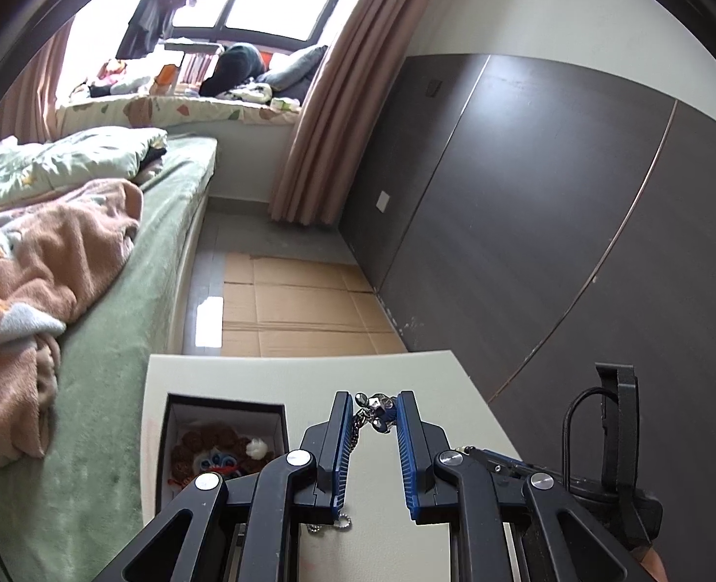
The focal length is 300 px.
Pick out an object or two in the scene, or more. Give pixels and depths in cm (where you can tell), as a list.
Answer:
- brown knitted ornament (214, 452): 20.9 cm
- silver chain necklace (376, 409)
- black jewelry box (223, 413): 22.3 cm
- white table (419, 374): 40.2 cm

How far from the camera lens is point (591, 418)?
1.561 ft

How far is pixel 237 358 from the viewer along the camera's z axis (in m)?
0.326

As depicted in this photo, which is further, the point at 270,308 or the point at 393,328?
the point at 393,328

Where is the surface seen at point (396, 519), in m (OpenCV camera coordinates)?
(0.035, 0.214, 0.223)

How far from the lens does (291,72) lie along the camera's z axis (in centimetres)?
140.8

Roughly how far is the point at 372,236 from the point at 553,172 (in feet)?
3.084

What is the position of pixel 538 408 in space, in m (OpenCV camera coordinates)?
(0.451, 0.285, 0.614)

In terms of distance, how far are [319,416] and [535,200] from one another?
74.9 cm

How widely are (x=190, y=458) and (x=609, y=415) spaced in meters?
0.312

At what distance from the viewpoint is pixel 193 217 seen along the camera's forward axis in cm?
84.9

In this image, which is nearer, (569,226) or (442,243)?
(569,226)

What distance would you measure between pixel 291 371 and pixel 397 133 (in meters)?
1.352

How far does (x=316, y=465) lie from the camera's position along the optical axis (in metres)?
0.074

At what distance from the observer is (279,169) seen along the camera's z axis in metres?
1.490

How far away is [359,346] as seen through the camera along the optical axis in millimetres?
1070

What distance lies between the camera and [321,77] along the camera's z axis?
117.7 cm

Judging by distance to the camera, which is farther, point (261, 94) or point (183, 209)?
point (261, 94)
